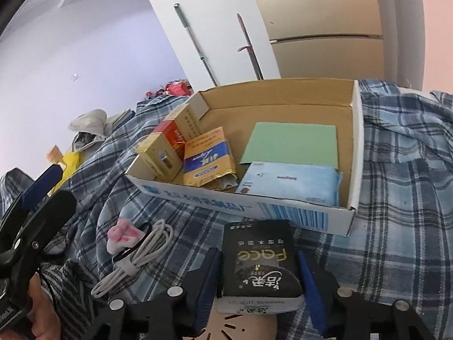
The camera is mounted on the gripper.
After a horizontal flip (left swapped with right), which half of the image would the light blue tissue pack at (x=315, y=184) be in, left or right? Left
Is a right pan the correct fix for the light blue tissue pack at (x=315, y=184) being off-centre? Yes
